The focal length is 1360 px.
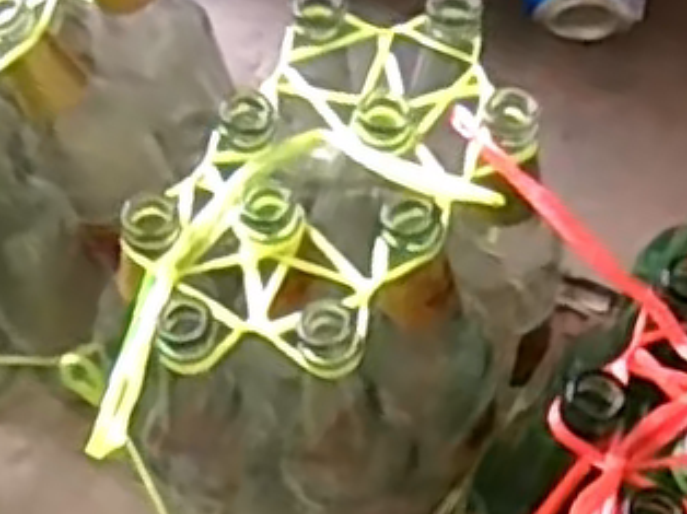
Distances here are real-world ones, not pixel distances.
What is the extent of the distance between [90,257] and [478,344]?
0.224 m

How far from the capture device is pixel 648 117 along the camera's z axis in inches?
35.20

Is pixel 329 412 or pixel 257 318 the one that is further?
pixel 329 412

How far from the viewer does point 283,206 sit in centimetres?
60.3

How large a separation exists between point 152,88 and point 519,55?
0.876 ft

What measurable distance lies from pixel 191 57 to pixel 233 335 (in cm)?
25.4

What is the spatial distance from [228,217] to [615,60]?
0.400 m

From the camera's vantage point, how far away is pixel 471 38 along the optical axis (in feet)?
2.166

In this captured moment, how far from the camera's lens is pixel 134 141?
777 mm

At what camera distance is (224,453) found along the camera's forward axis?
668 millimetres

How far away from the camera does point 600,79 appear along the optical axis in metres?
0.914

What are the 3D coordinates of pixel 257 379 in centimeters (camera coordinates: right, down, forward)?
(-4.2, 6.0, 66.2)

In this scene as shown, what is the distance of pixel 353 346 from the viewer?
1.903 feet

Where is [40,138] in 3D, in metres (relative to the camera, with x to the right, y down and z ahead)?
(-0.168, -0.065, 0.743)

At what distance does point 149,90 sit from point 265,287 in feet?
0.713

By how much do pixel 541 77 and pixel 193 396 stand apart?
0.370 metres

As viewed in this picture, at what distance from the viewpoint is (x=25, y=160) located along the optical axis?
0.723 metres

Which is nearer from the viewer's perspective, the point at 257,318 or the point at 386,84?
the point at 257,318

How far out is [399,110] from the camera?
25.09 inches

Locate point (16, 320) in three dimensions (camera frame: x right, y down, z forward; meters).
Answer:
(-0.181, 0.035, 0.741)
